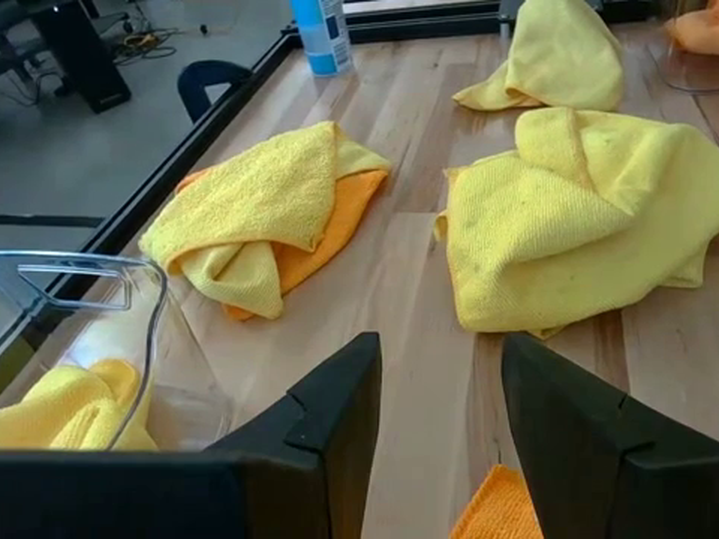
Estimate depth: the spot at x=442, y=234. Tell me briefly. -> Roughly 33.5 cm from the viewpoint.
How far away does the spot at x=167, y=369 sit from the point where this was shot? Tell me briefly. -> 34.0 cm.
The spot at x=17, y=445 from the spot at x=268, y=431, distance? Tell me briefly. -> That's roughly 25.9 cm.
